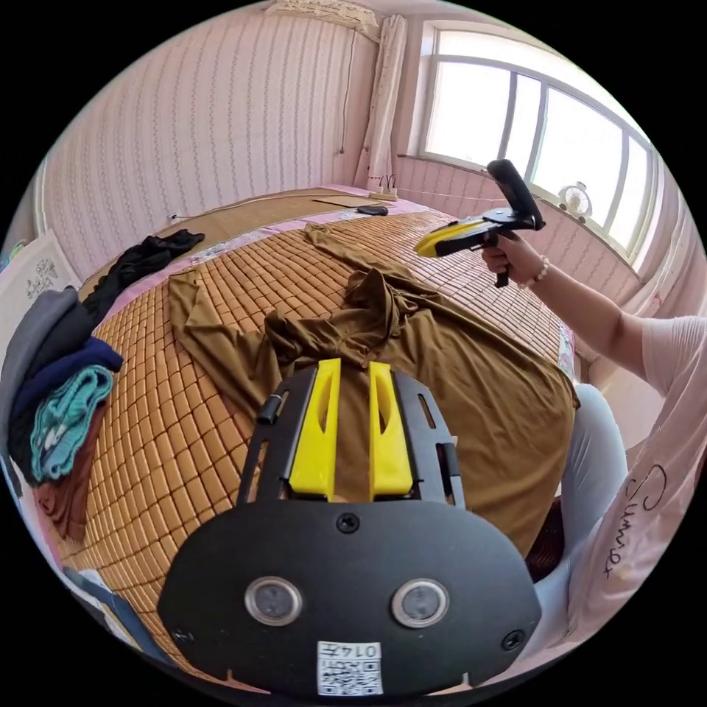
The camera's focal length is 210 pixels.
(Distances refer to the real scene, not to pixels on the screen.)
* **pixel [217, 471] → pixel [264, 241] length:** 67.5cm.
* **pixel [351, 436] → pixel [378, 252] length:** 52.8cm.
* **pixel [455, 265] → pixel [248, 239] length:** 70.1cm.
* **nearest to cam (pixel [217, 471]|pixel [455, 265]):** Pixel [217, 471].
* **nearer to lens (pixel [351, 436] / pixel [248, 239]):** Pixel [351, 436].
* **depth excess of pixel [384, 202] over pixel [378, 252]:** 54.2cm.
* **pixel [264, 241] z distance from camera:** 58.4cm.
